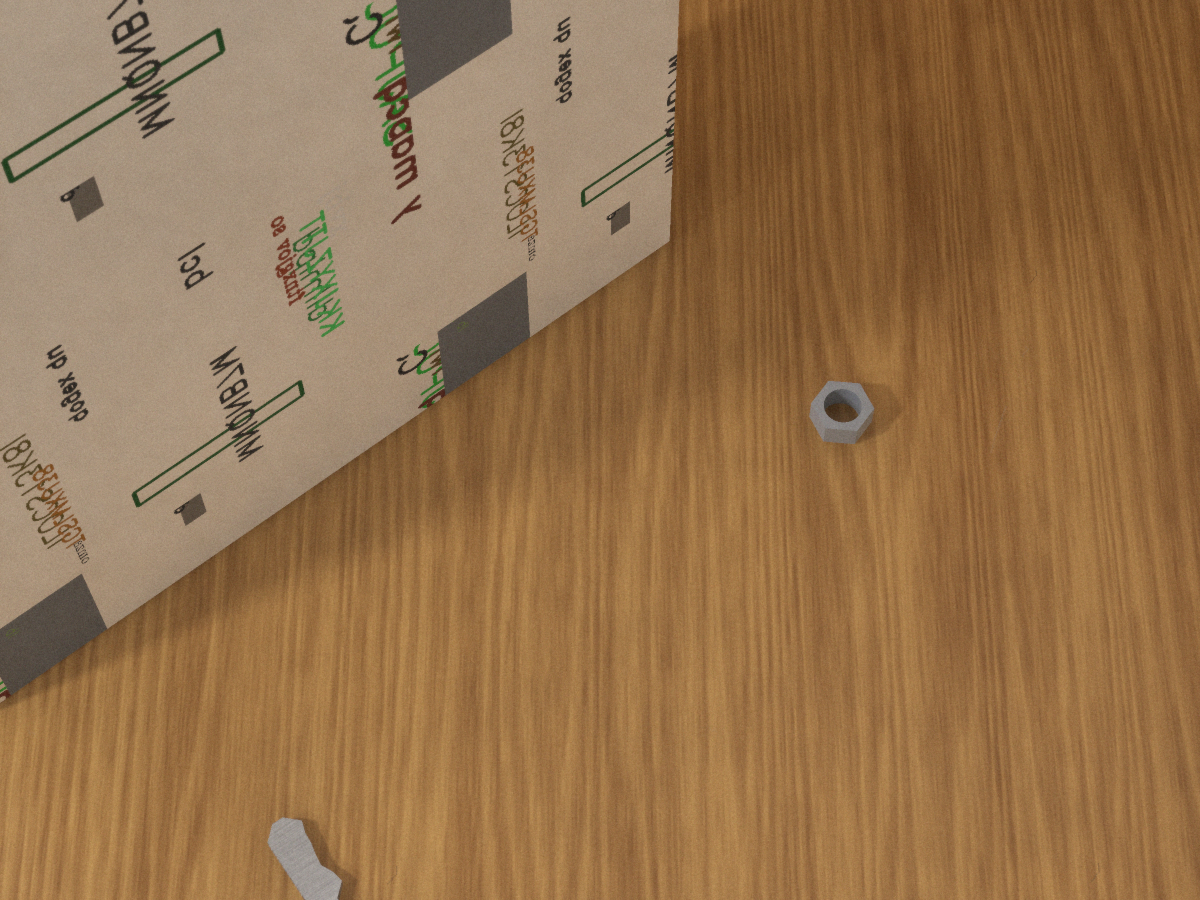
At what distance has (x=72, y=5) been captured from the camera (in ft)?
1.240

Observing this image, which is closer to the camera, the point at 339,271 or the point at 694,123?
the point at 339,271

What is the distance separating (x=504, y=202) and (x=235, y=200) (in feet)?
0.277

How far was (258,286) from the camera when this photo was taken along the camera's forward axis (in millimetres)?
475

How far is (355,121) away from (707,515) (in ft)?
0.470

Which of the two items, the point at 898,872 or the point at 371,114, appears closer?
the point at 371,114

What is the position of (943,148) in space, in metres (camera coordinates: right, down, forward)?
(0.087, -0.076, 0.600)

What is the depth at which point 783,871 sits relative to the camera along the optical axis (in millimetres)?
512

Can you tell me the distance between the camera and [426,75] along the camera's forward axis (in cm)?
46.0

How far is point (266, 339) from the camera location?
49.2 centimetres

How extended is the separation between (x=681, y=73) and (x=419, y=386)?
11.8cm

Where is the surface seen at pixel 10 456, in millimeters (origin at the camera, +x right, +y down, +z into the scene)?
(-114, 1, 460)

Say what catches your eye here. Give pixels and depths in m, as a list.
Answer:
- nut [849,398]: 0.563 m

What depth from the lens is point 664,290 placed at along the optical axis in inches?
22.86

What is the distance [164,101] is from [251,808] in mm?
175

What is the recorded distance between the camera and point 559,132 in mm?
511

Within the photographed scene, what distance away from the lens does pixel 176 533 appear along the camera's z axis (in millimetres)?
527

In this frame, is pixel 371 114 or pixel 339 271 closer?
pixel 371 114
